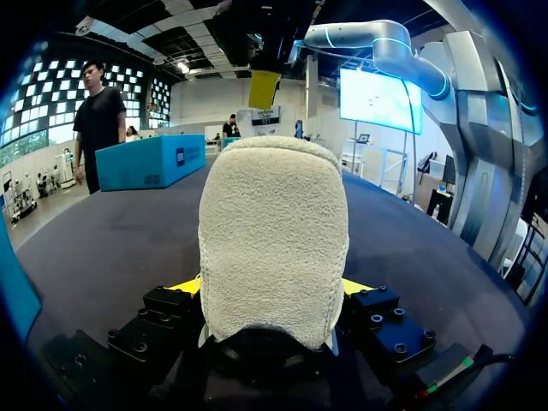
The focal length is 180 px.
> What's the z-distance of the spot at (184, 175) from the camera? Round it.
About 21 inches.
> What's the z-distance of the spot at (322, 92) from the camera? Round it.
About 189 inches.
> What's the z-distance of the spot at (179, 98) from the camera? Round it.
About 223 inches.
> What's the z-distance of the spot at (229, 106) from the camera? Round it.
About 238 inches.
